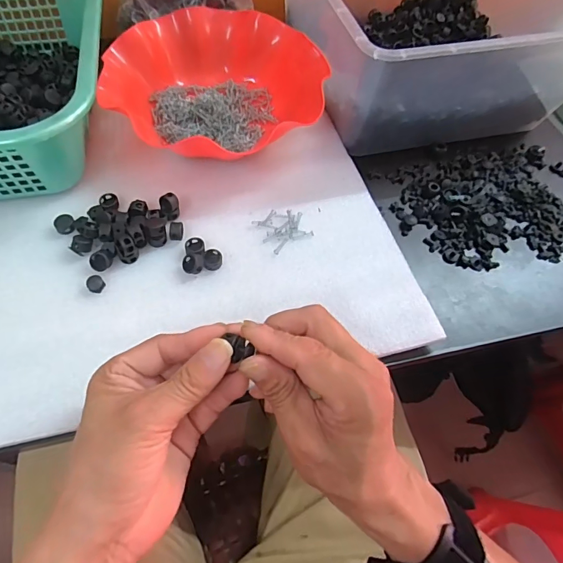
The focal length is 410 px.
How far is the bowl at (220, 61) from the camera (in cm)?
45.0
